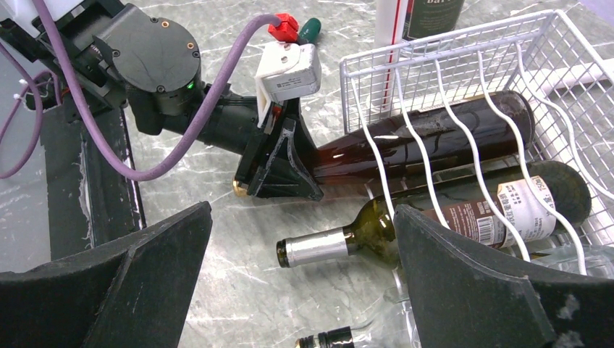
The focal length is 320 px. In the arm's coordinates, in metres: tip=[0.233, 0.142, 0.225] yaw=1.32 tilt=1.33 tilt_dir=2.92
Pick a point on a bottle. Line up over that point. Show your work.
Bottle: at (365, 237)
Spot straight below the gripper: (330, 278)
Offset right in the picture ≈ 0.037 m
Offset up in the picture ≈ 0.028 m
Picture right, in the arm's axes = (cos(yaw), sin(yaw)) = (cos(1.32), sin(1.32)) = (0.248, 0.969)
Picture up, in the arm's axes = (-sin(yaw), cos(yaw)) = (-0.969, 0.248)
Move = offset right * picture right + offset up * picture up = 0.037 * (0.248, 0.969) + 0.028 * (-0.969, 0.248) = (-0.018, 0.043) m
Target = tip + move = (0.233, 0.142) + (-0.018, 0.043) = (0.215, 0.185) m
Length of the move = sqrt((-0.018)^2 + 0.043^2) = 0.047 m
Lined up before the move (within 0.02 m)? 0.047 >= 0.02, so no
